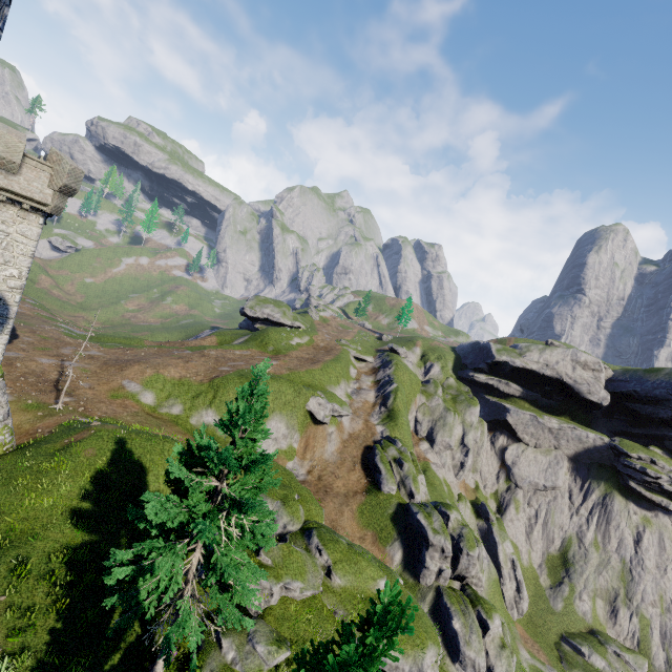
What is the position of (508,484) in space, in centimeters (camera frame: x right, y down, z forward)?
(2925, 2516, 5691)

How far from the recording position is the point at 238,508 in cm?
1205

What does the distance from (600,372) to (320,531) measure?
60822 millimetres

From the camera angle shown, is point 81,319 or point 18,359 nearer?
point 18,359

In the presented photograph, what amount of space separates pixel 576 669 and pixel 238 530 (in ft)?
178

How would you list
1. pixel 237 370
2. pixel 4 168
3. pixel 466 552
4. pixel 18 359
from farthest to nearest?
pixel 237 370
pixel 18 359
pixel 466 552
pixel 4 168

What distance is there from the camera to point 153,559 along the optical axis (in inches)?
464

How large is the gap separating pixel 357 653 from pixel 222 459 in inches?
313

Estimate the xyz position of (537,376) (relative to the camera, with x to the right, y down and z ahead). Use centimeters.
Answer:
(3693, 743, 6172)

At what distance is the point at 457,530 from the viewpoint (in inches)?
1198

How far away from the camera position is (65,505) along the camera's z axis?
17594mm

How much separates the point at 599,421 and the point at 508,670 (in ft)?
178

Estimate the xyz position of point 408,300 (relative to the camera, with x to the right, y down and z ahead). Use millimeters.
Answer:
(16791, -8094, 77312)

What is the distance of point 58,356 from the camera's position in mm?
35594

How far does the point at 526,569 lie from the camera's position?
50.2m

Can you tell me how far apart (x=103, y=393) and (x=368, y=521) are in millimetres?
28757

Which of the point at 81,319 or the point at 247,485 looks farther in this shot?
the point at 81,319

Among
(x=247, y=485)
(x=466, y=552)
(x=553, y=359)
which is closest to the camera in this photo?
(x=247, y=485)

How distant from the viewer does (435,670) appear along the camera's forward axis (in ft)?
59.1

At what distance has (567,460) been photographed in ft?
190

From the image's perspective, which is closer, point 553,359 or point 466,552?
point 466,552

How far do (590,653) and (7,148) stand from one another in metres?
73.9

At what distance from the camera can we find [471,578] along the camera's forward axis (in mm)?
29844
